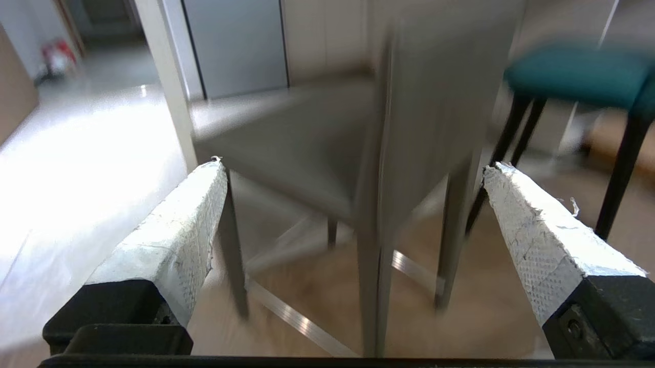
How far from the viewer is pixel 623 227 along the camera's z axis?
3.958 ft

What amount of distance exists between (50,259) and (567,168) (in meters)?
2.160

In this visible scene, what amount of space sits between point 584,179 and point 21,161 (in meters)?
2.811

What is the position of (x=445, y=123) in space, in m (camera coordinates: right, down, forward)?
(0.150, -0.081, 0.423)

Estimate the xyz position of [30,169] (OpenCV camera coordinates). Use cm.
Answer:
(-152.7, -9.4, 169.5)

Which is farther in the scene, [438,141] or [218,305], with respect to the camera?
[218,305]

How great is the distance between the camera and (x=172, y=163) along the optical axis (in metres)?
1.700

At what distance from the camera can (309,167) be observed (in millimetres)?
516

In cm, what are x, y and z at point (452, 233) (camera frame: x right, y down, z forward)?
(28.4, 10.4, 75.6)

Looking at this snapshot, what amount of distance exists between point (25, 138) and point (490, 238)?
2626 mm

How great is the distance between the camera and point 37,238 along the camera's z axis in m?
1.237

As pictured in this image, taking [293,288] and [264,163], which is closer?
[264,163]

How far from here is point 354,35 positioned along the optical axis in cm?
265.8

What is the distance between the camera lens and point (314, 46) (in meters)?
2.582

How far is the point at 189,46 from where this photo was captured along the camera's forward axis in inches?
85.92

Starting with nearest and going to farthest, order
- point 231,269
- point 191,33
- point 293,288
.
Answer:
point 231,269
point 293,288
point 191,33

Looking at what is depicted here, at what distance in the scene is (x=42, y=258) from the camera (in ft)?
3.750

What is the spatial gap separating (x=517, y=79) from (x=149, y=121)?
2.130 m

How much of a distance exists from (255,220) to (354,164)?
2.876 feet

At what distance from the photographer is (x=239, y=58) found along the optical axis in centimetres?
233.3

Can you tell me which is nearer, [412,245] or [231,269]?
[231,269]

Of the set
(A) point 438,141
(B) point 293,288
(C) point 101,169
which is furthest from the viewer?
(C) point 101,169

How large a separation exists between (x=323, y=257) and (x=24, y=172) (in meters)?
1.636
